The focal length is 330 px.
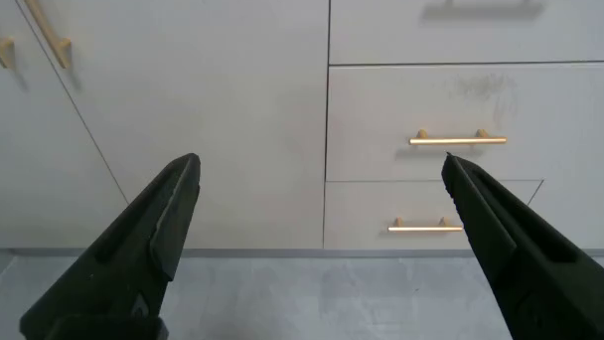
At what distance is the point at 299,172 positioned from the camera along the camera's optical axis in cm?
66.7

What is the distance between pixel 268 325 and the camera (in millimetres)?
694

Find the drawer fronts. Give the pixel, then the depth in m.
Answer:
(431, 103), 0.550 m

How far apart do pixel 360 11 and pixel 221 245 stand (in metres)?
0.634

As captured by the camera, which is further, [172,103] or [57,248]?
[57,248]

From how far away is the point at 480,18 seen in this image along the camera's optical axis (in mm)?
454

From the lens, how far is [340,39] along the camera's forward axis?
46.4 centimetres

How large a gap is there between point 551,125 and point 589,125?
6.7cm

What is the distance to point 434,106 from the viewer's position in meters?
0.553

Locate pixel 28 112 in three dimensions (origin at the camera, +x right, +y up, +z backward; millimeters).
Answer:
(-462, 97, -535)

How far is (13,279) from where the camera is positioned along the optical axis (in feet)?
2.572

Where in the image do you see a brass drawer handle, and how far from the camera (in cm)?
(458, 140), 58.9 cm

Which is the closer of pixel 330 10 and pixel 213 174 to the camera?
pixel 330 10

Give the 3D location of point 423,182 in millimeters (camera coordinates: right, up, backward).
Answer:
(264, -27, -699)

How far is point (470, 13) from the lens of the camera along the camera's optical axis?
450 millimetres

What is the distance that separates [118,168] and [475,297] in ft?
2.696

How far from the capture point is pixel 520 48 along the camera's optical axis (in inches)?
19.19

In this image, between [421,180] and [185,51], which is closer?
[185,51]

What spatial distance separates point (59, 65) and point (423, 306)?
0.820 m
